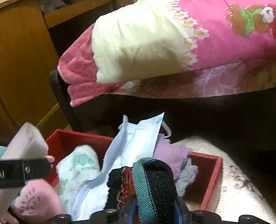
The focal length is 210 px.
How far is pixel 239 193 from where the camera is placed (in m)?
0.243

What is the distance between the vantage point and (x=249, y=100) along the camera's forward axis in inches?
13.41

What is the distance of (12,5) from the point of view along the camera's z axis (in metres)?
0.646

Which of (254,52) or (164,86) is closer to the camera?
(254,52)

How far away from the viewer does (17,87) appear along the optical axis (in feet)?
2.360

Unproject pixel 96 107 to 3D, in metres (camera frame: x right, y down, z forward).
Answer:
(-0.086, -0.011, 0.455)

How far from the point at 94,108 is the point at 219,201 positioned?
12.34 inches

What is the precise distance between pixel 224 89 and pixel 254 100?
6.0cm

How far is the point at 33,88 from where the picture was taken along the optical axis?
0.789 meters

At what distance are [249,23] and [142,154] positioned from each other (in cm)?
24.3

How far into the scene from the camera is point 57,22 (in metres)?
0.875

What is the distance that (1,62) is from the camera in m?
0.646

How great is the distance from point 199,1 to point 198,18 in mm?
55

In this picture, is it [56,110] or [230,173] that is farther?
[56,110]

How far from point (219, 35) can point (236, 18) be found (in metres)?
0.040

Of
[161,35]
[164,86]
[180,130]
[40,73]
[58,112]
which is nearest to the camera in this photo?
[161,35]

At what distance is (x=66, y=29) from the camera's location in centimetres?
114.9

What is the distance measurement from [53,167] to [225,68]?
0.330 metres

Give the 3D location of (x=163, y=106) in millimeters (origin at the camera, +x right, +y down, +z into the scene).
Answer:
(47, -11, 401)

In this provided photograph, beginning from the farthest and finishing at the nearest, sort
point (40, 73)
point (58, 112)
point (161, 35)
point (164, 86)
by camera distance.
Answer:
point (58, 112), point (40, 73), point (164, 86), point (161, 35)

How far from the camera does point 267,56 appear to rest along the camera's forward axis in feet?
0.927

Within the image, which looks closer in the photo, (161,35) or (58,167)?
(58,167)

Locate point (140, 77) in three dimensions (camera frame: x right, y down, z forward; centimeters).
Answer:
(0.4, -5.8, 36.2)
